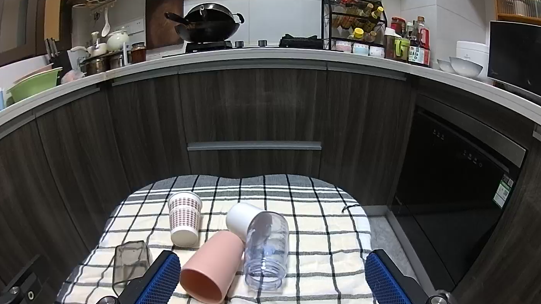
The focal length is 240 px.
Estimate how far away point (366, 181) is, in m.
1.110
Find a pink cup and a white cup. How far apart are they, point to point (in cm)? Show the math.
Pink cup: at (207, 275), depth ~ 28.9 cm
White cup: at (242, 214), depth ~ 41.7 cm
Offset across the image ~ 7.4 cm
Depth offset = 41.7 - 28.9 = 12.8 cm
Total distance = sqrt(offset across the image**2 + depth offset**2) = sqrt(7.4**2 + 12.8**2) = 14.8 cm
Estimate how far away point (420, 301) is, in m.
0.068
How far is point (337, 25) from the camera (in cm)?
112.8
